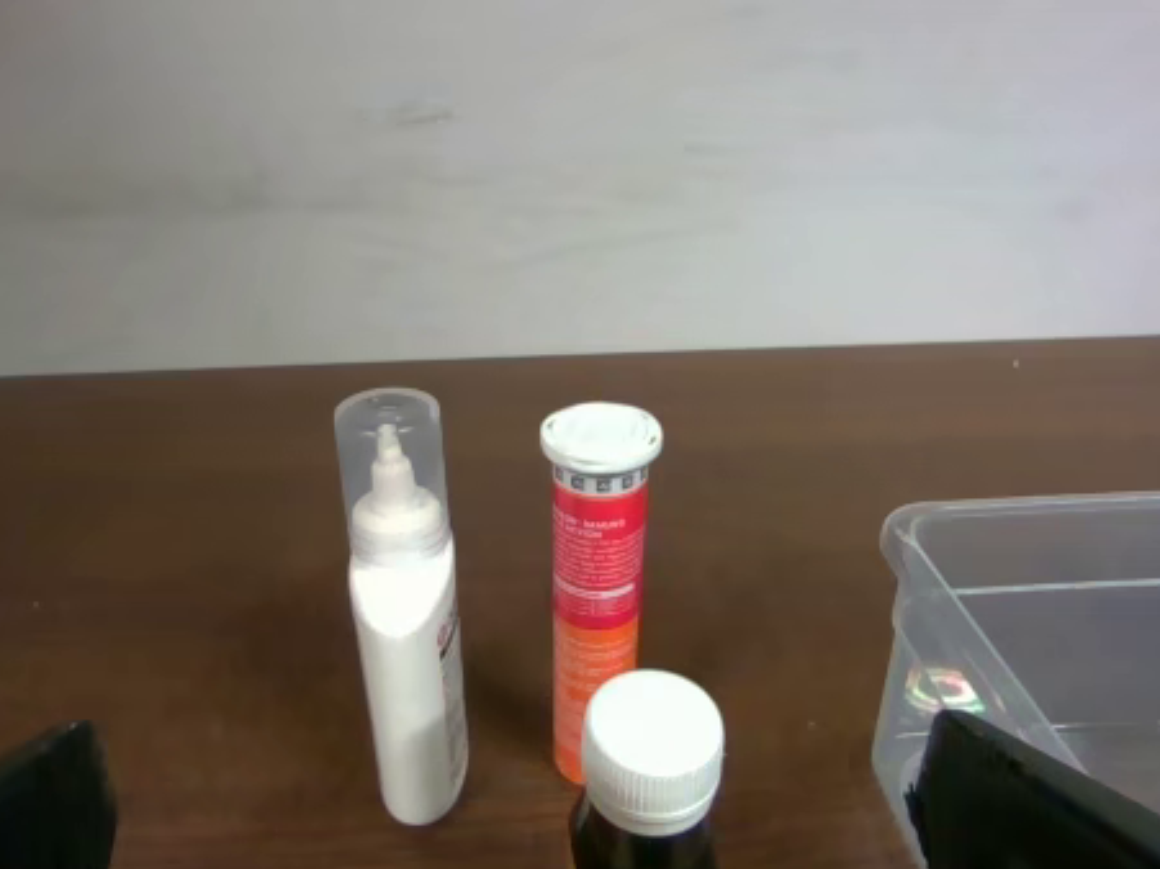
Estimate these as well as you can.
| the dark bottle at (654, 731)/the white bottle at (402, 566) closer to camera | The dark bottle |
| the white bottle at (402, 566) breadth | 2.9 cm |
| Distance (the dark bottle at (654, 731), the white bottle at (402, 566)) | 9.6 cm |
